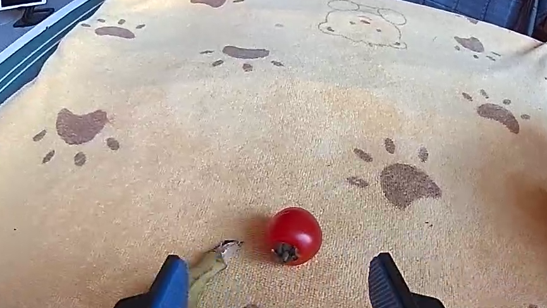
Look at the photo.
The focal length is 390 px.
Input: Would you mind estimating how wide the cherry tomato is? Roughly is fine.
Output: Just about 1 inch.
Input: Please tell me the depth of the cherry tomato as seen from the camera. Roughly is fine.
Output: About 7 inches.
